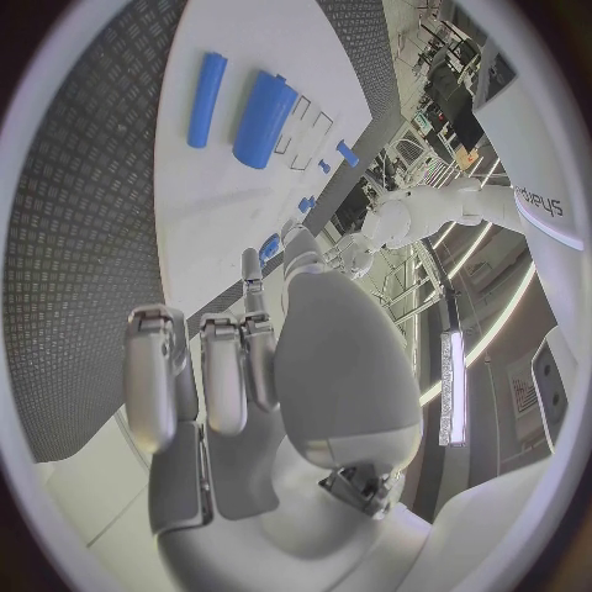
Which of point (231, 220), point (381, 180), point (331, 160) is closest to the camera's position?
point (231, 220)

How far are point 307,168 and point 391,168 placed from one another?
676mm

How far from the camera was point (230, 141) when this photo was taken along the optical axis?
0.379 feet

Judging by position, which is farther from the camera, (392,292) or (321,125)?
(392,292)

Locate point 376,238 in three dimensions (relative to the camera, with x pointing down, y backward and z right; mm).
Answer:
(-110, -361, 209)

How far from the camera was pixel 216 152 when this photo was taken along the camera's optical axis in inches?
4.50

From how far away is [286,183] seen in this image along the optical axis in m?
0.240

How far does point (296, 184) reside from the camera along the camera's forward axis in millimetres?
266

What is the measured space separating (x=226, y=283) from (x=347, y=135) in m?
0.349

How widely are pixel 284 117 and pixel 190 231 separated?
132 millimetres

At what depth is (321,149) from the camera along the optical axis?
228 millimetres

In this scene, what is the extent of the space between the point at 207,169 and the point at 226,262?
0.169 meters

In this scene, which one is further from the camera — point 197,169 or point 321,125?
point 321,125

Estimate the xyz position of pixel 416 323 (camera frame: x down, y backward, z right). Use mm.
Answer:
(353, -2152, 1969)

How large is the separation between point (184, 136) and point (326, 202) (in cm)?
49.8

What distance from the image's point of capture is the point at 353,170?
46.2 centimetres

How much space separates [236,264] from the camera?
0.321 m

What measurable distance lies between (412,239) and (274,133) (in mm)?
415

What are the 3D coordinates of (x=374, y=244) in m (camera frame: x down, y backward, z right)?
(-0.103, -0.383, 0.213)

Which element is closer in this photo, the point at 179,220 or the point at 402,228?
the point at 179,220

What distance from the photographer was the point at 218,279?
0.304m

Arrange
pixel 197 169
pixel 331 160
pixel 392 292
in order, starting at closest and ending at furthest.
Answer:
pixel 197 169
pixel 331 160
pixel 392 292

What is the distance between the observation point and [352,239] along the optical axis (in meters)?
0.444
